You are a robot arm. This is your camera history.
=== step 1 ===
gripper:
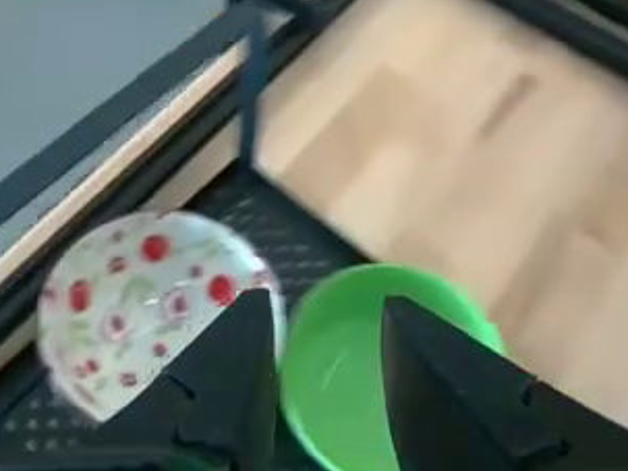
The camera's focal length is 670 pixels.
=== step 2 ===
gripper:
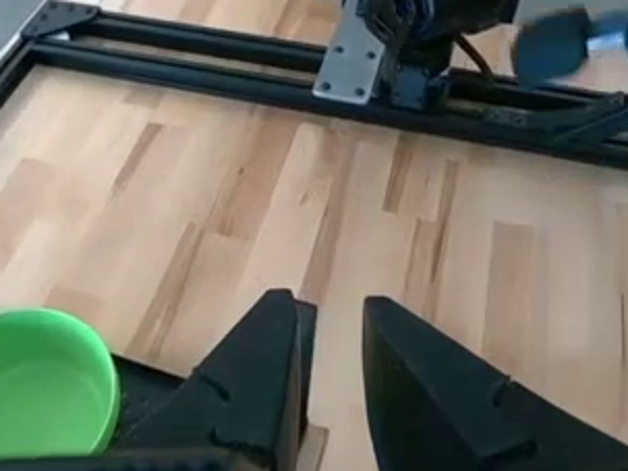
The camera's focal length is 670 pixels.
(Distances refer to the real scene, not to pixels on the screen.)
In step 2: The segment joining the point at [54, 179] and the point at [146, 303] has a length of 5.9 in.
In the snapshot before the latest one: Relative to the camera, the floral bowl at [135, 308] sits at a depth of 15.0 in.
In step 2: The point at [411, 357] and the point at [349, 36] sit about 22.6 in from each other.
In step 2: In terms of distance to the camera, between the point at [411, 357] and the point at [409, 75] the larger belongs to the point at [409, 75].
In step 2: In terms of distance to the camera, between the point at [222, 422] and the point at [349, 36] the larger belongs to the point at [349, 36].
